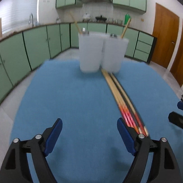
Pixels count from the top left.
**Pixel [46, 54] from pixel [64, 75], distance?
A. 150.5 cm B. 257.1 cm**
A

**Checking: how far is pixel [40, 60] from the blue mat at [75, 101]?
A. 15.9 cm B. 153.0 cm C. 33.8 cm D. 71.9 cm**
B

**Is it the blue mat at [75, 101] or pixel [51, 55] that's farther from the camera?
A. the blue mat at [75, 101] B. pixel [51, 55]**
B

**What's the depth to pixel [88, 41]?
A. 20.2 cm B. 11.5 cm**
A

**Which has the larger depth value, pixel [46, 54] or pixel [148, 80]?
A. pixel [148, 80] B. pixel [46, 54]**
B

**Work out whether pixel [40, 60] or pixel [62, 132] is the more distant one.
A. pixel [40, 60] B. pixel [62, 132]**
A

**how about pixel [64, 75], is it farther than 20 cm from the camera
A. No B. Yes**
B

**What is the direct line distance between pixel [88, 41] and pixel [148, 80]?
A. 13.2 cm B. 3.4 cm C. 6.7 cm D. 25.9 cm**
D

